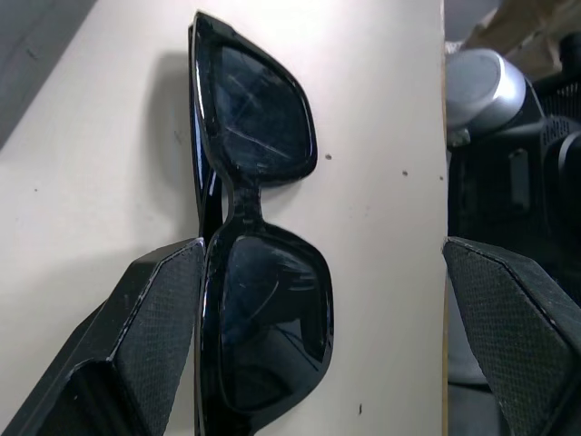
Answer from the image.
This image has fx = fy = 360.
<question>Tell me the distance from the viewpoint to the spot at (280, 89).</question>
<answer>Maybe 145mm.</answer>
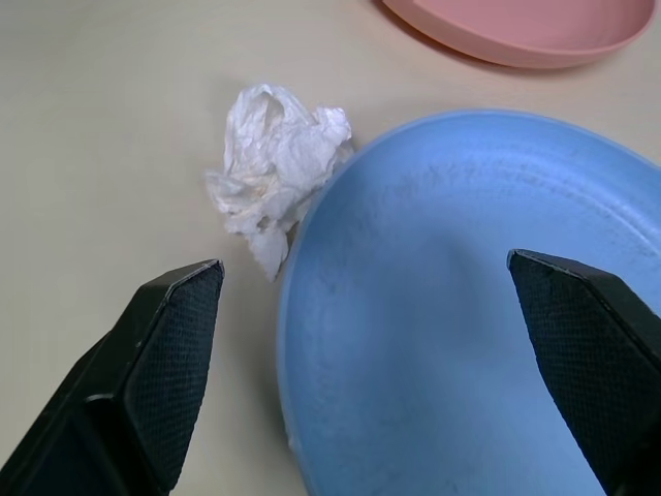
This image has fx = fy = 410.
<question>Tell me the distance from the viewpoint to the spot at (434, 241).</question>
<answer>Maybe 168mm.</answer>
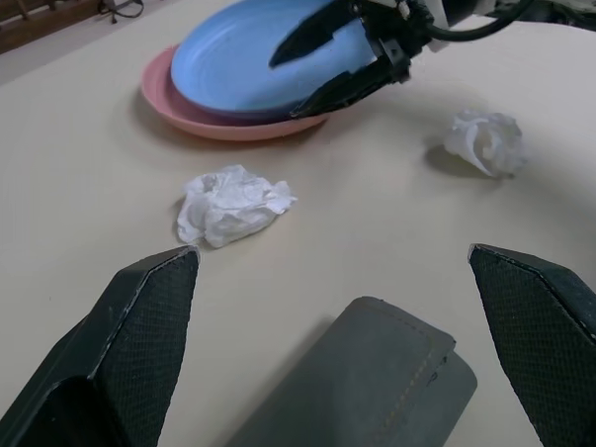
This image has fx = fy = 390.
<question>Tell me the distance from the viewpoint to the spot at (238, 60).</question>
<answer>Maybe 394mm.</answer>
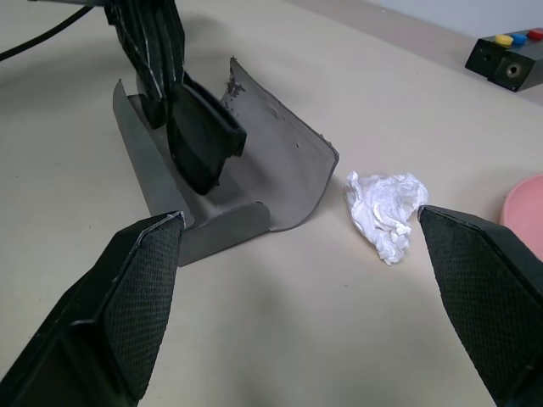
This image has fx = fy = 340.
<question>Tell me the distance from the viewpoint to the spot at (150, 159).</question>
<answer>Maybe 189mm.</answer>
